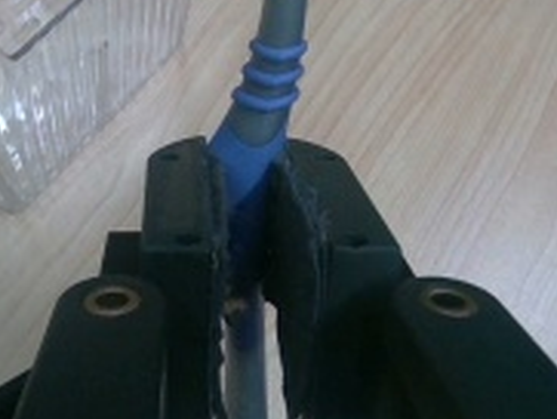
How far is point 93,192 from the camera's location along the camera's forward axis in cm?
22.9

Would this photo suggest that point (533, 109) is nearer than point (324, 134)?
No

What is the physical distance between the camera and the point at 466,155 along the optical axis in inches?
10.38

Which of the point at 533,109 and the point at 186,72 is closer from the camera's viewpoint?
the point at 186,72

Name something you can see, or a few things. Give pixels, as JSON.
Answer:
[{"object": "handle", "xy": [250, 183]}]

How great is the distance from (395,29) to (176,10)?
0.097 metres

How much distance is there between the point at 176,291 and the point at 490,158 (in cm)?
21.1

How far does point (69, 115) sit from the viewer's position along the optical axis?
0.663ft

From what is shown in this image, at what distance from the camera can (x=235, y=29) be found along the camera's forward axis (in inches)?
10.35

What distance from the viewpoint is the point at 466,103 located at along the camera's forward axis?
27.2 cm

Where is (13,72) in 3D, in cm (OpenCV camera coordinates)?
(-6.5, -3.3, 15.4)

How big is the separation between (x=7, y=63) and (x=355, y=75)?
0.497 feet

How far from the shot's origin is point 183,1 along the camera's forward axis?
226 millimetres

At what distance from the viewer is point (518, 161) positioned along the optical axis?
10.52 inches

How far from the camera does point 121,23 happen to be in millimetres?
191

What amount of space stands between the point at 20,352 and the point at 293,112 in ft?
0.429

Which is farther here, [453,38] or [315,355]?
[453,38]

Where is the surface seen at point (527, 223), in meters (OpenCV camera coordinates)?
(0.089, 0.005, 0.259)
